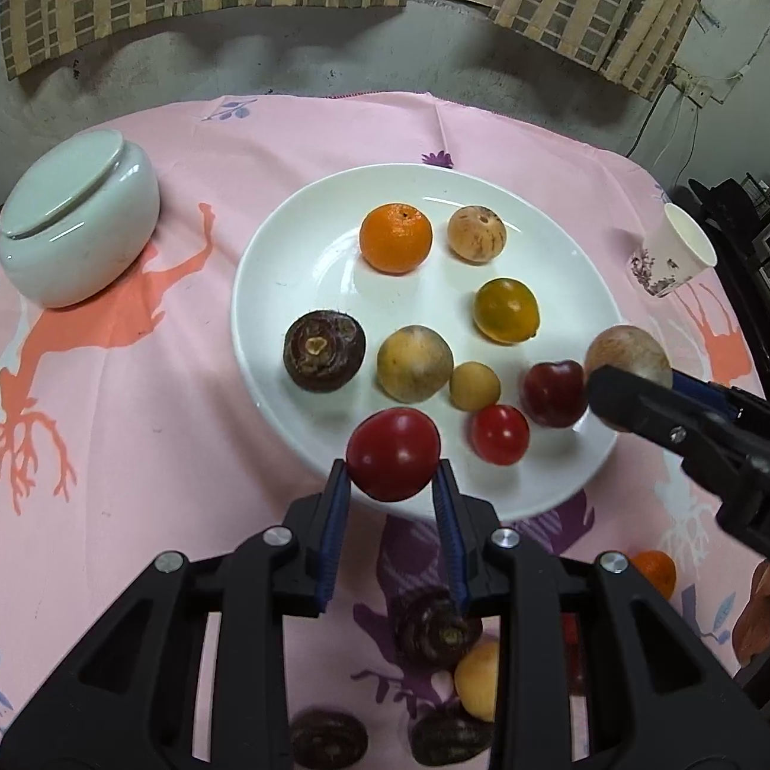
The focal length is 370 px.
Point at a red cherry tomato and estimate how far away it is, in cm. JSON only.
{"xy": [393, 455], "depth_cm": 10.8}
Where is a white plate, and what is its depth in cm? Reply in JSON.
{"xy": [295, 255], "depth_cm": 21.6}
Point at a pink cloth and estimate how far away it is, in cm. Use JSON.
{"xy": [94, 415], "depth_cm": 16.0}
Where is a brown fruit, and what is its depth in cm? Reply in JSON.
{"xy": [627, 356], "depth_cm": 11.4}
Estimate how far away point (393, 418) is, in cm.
11.5
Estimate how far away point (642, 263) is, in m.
0.27
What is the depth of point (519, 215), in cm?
26.1
